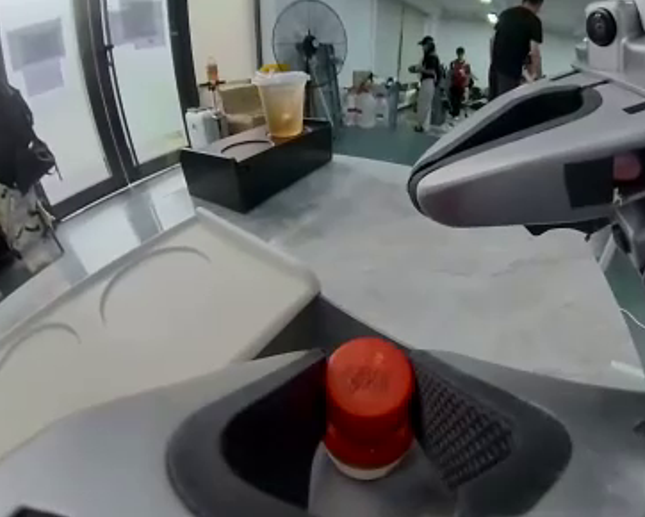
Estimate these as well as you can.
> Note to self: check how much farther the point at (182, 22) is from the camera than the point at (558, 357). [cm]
163.0 cm farther.
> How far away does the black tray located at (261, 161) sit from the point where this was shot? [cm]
Estimated at 35.7 cm.
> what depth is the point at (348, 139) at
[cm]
Estimated at 338.9 cm.
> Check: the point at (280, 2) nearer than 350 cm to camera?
yes
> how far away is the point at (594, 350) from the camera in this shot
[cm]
Approximately 16.5 cm.
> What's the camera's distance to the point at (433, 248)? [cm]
It's roughly 29.4 cm from the lens.
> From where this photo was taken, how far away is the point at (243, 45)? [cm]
I'd say 240.0 cm.
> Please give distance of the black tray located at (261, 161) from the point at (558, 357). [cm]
They're about 40.3 cm apart.
